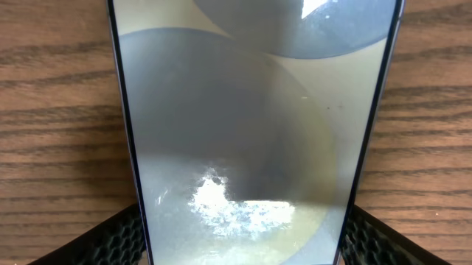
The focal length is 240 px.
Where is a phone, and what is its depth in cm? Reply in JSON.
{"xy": [253, 76], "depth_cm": 6.7}
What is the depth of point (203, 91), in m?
0.068
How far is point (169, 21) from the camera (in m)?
0.062
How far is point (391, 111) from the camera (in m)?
0.080
